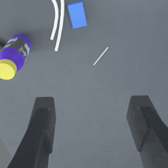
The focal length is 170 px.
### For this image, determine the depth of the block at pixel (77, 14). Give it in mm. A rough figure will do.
295

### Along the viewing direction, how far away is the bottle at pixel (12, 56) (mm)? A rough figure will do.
266

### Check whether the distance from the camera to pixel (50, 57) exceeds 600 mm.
No

